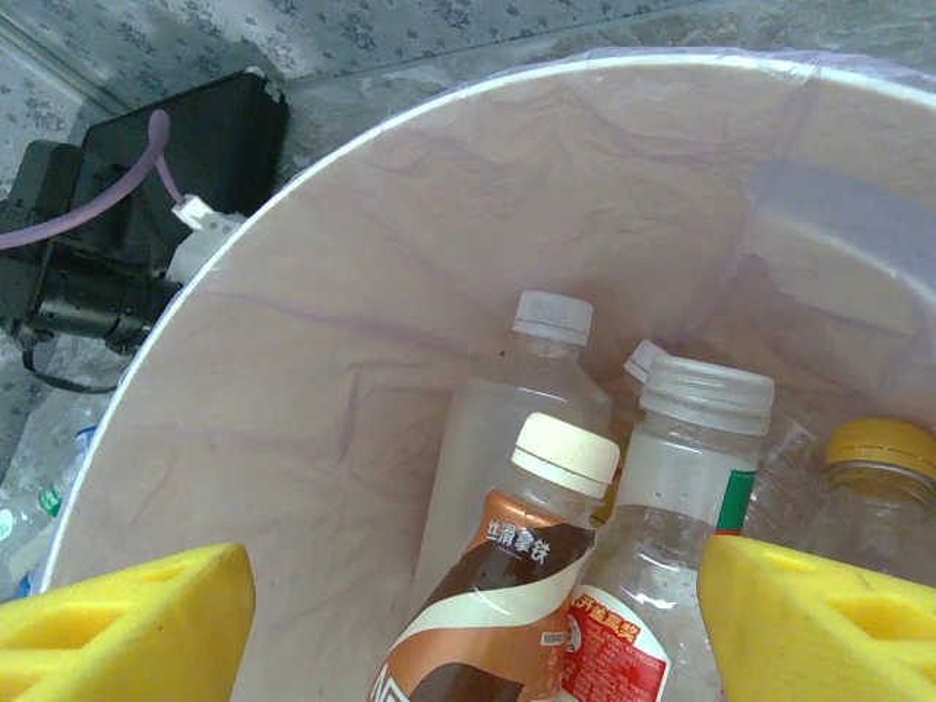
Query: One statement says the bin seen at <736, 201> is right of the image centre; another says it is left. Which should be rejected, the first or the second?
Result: The second
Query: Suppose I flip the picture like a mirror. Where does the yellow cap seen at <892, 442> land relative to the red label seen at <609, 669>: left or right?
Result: Left
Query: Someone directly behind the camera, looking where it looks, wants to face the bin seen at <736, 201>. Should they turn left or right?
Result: Right
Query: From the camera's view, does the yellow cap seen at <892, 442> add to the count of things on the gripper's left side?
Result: No
